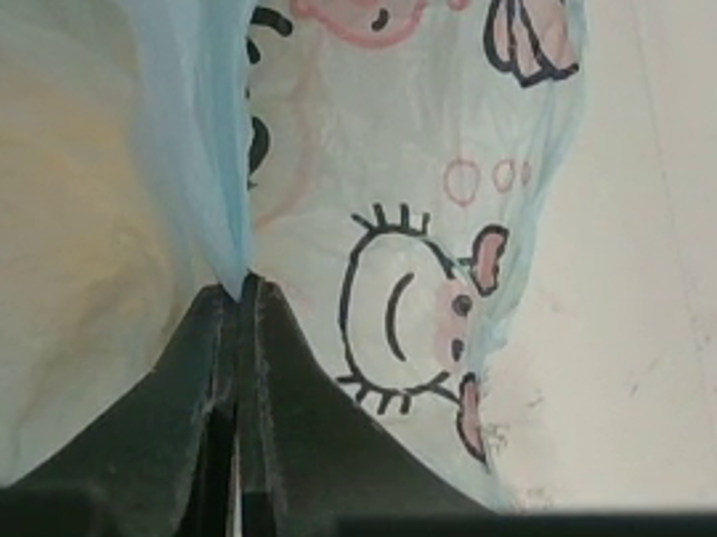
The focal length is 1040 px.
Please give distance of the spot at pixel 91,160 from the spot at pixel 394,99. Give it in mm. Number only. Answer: 87
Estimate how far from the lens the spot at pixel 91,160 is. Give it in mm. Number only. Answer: 286
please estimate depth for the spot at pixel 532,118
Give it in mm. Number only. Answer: 301
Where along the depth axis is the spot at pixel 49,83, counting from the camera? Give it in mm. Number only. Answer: 281
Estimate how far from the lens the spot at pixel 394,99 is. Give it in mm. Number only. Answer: 296
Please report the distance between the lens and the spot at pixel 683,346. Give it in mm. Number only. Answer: 383
